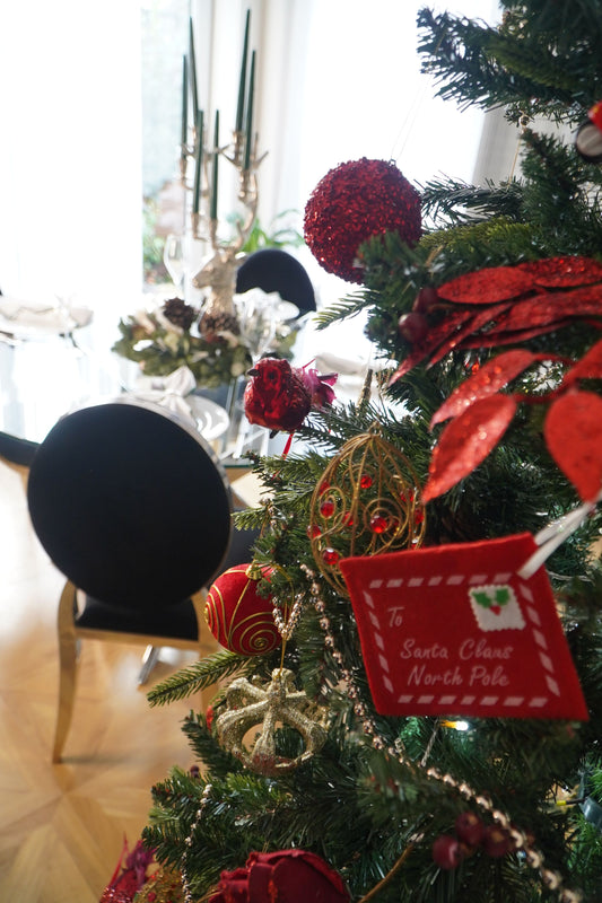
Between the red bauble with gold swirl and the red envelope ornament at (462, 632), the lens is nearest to the red envelope ornament.
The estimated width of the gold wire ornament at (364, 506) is 9.8 cm.
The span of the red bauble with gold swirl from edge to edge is 8.7 cm.
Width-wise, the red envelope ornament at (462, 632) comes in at 13.4 cm.
